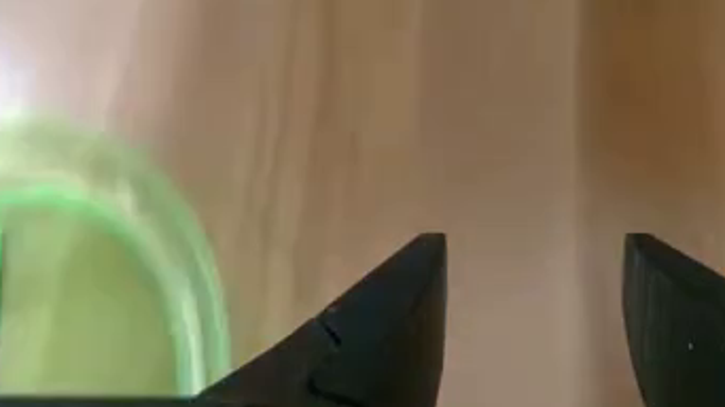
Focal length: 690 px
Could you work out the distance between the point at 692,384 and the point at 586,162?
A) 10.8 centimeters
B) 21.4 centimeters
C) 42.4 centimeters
A
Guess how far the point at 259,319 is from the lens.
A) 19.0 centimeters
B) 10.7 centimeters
A
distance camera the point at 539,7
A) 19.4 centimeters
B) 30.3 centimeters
A
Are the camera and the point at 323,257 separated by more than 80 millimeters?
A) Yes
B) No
A
